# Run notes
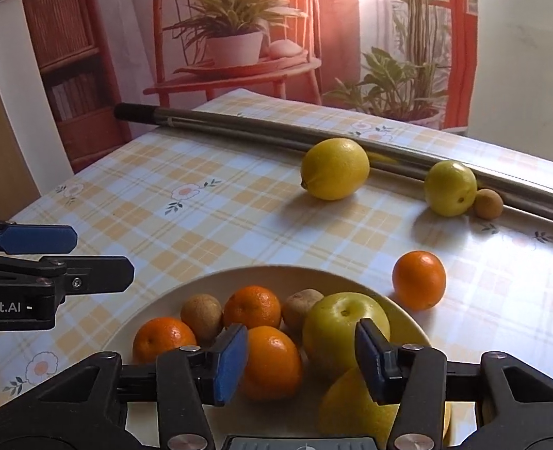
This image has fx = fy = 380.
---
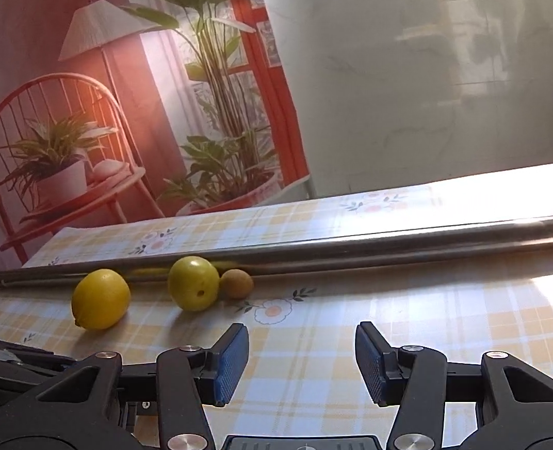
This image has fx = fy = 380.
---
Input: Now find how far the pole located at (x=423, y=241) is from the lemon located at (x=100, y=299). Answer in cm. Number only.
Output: 28.8
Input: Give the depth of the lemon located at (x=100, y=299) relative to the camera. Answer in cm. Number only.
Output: 32.8
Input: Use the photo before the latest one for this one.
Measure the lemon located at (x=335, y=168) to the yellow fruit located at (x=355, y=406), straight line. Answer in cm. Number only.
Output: 21.9
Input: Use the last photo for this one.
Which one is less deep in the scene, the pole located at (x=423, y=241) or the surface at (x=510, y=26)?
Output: pole located at (x=423, y=241)
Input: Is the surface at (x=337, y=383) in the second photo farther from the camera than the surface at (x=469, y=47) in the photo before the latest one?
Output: no
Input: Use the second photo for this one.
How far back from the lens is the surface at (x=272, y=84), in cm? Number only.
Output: 111.4
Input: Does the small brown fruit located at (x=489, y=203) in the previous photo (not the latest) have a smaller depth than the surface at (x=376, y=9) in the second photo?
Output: yes
